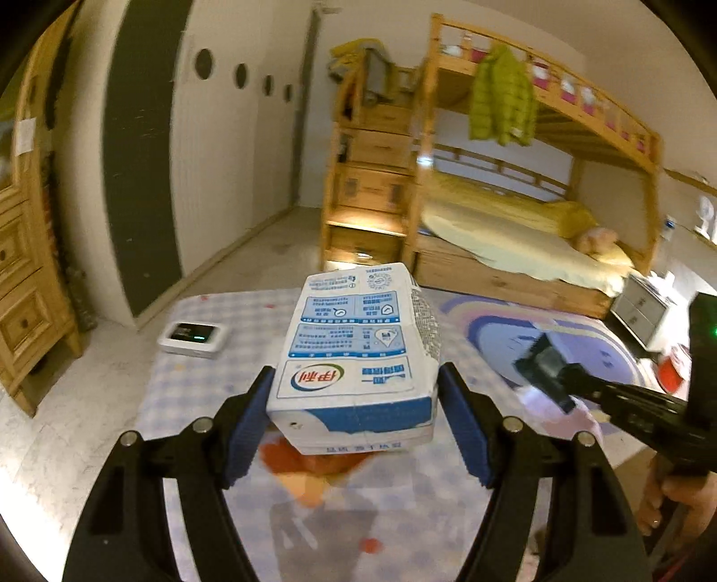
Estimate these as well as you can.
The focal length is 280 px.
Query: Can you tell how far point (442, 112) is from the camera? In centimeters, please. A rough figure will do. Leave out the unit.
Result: 211
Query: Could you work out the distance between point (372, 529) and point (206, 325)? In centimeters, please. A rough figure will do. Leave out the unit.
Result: 32
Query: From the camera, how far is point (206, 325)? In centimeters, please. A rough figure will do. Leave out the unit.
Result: 34
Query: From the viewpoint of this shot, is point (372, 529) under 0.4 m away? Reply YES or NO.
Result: YES.
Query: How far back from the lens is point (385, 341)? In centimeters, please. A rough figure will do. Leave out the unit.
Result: 12
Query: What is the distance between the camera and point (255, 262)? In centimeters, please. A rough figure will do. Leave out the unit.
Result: 154
